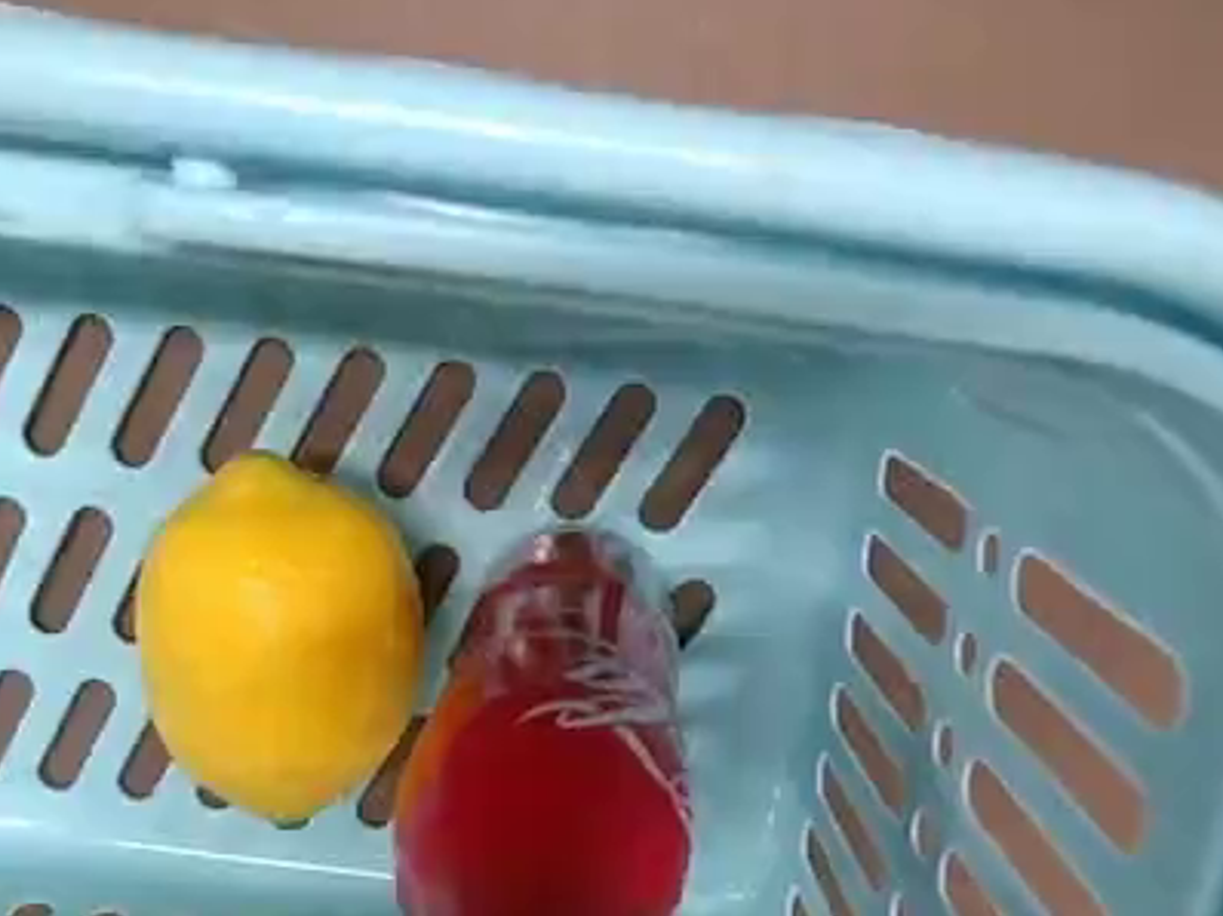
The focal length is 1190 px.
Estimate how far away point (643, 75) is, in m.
0.26
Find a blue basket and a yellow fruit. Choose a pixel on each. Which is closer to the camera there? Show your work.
Blue basket: pixel (1092, 545), depth ≈ 17.1 cm
Yellow fruit: pixel (281, 594), depth ≈ 24.6 cm
Compare the depths: 17.1 < 24.6
Closer to the camera: blue basket
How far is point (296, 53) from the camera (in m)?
0.10
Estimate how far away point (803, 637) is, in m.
0.30
